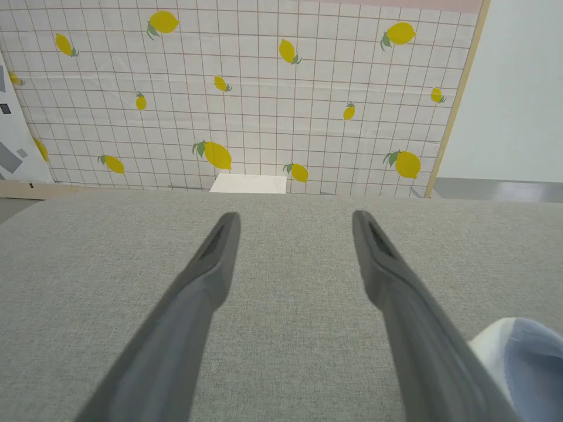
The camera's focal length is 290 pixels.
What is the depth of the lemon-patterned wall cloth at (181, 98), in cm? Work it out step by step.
Actual size ≈ 124.1 cm
Opposite edges: (20, 98), (454, 98)
Apparent size = 454 - 20 = 434 px
Depth = focal length × actual size / apparent size = 290 × 124.1 / 434 = 82.9 cm
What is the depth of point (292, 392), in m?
0.172
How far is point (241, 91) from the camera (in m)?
0.784
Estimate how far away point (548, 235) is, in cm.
32.3
